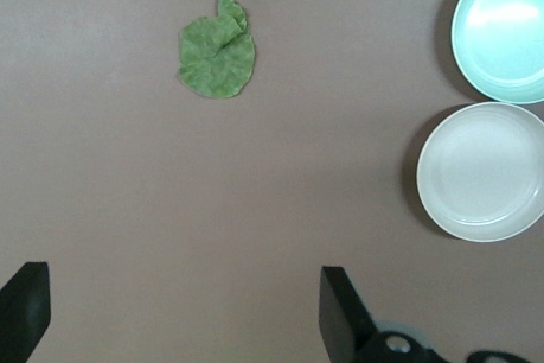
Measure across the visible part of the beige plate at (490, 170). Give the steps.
Real span ~ 19.6 cm
Opposite edges: (488, 102), (488, 241)
Span in pixels = 241 - 102 = 139 px
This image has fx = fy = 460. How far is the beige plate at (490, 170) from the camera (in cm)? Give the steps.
Depth = focal length * real span / span in pixels = 460 * 19.6 / 139 = 64.9 cm
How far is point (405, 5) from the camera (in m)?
0.62
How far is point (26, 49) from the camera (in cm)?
63.7
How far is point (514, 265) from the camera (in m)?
0.67
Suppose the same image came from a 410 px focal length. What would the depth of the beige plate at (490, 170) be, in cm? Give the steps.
Depth = focal length * real span / span in pixels = 410 * 19.6 / 139 = 57.8 cm
